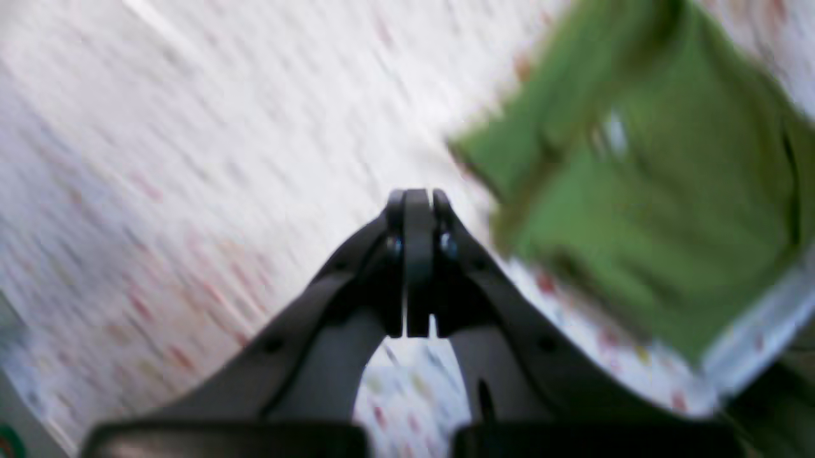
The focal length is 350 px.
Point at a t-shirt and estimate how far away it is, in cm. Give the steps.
Pixel: (663, 210)
Edges: (529, 66), (774, 283)
Size in pixels = sqrt((774 - 529)^2 + (283 - 66)^2) = 327 px
True size: about 20.4 cm
Depth = focal length * true size / size in pixels = 350 * 20.4 / 327 = 21.8 cm
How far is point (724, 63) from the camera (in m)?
0.202
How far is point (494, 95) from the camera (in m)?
0.238
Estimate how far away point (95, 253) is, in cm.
29.5
